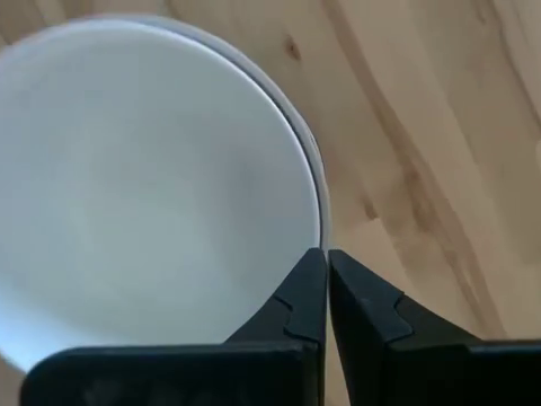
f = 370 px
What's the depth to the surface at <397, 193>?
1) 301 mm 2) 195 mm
1
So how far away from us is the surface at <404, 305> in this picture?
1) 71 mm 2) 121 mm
1
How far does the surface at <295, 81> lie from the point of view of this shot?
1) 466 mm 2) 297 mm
2
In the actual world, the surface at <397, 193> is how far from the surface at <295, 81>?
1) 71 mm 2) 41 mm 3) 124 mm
3
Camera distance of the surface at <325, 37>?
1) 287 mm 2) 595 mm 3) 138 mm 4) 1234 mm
1
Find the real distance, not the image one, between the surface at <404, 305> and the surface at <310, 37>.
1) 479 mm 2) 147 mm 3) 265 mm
3
